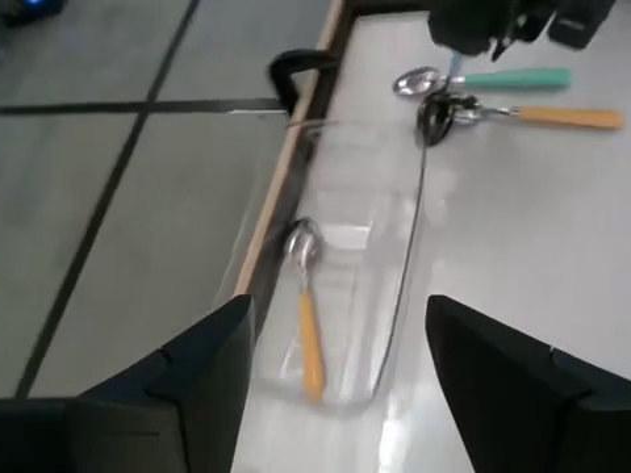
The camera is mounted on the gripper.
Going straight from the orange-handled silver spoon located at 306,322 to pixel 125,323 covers 4 ft.
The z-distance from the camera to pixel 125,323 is 5 ft.
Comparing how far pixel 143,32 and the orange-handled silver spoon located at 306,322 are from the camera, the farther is pixel 143,32.
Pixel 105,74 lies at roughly 7 ft from the camera.
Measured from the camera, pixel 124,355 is 5 ft away.
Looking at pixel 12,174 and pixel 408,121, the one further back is pixel 12,174.
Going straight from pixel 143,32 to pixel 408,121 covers 7 ft.
